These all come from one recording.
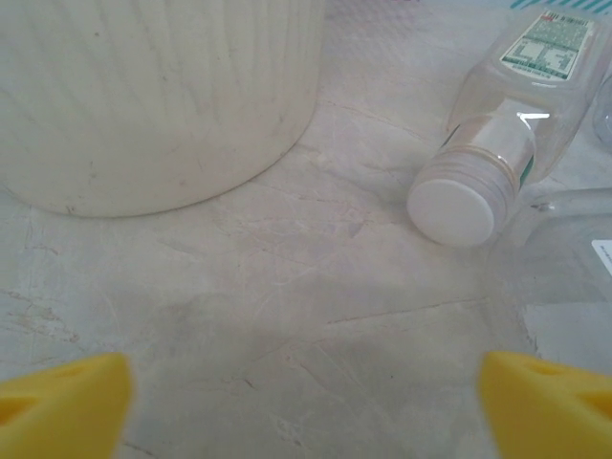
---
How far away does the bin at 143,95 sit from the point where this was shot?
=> 12.2 cm.
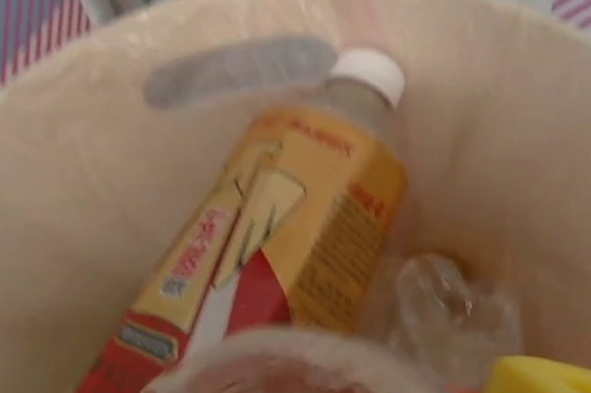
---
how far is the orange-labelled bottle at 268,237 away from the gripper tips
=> 10.2 cm.
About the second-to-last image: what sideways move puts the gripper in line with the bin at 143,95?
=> 5.2 cm left.
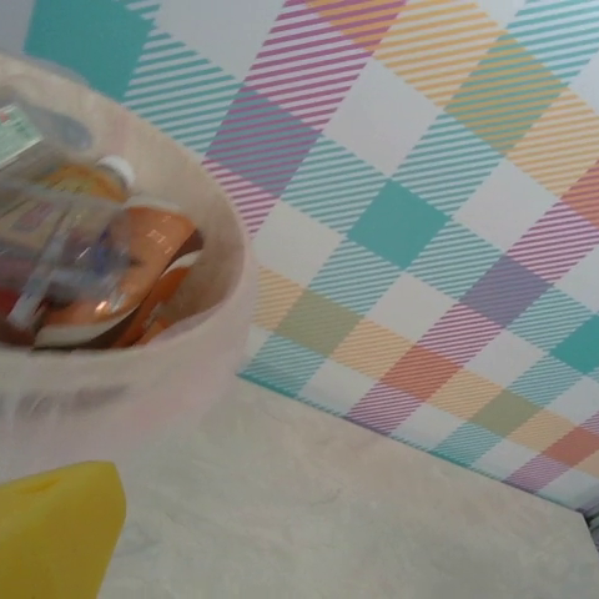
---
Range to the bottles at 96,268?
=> 27.7 cm.
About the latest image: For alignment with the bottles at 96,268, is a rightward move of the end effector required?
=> No.
